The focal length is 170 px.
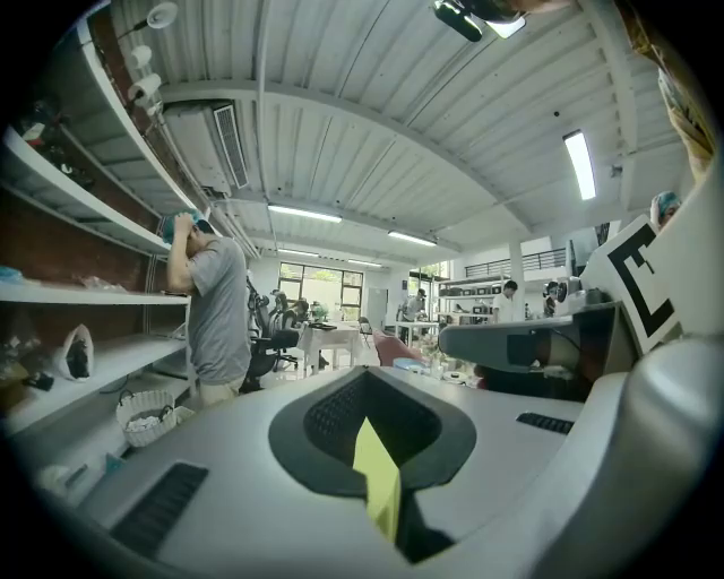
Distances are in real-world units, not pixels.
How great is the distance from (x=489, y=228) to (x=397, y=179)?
2.644 meters

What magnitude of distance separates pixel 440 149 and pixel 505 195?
1.587 m

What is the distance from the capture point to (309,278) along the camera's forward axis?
5.496 m

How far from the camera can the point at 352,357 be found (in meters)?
2.296

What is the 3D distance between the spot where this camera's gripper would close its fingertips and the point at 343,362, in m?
3.411

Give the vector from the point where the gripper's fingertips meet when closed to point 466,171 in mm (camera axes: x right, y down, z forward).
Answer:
(1320, -1525, 1638)

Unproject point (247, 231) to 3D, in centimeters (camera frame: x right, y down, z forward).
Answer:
(-324.2, -154.9, 416.8)

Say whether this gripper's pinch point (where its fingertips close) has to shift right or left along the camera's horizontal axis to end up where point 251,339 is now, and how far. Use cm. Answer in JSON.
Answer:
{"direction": "left", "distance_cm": 134.7}

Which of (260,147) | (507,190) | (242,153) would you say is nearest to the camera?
(260,147)

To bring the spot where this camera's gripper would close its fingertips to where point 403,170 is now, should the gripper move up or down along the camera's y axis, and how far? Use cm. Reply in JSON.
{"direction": "up", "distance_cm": 170.4}

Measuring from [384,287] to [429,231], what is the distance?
2.603m

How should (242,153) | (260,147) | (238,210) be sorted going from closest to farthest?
(260,147)
(242,153)
(238,210)

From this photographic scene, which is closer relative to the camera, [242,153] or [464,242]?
[242,153]

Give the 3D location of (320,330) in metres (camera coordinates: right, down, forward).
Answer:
(-0.521, 0.556, 2.061)

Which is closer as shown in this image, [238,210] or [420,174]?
[420,174]

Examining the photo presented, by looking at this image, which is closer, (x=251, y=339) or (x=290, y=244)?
(x=251, y=339)

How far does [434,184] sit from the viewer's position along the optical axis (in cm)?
233.7

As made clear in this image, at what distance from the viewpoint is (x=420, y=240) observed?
11.636 feet

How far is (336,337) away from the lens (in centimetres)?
219.2

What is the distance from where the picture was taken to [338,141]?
170.8cm

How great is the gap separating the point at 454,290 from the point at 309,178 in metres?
4.315

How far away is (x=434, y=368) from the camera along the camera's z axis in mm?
997

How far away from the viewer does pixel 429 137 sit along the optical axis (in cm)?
151.7

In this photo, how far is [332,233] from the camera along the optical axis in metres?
4.548

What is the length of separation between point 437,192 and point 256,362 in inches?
136.64

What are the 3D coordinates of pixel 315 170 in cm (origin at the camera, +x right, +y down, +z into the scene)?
(-69.8, -170.9, 219.0)

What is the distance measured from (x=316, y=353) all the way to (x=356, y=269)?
412.1 cm
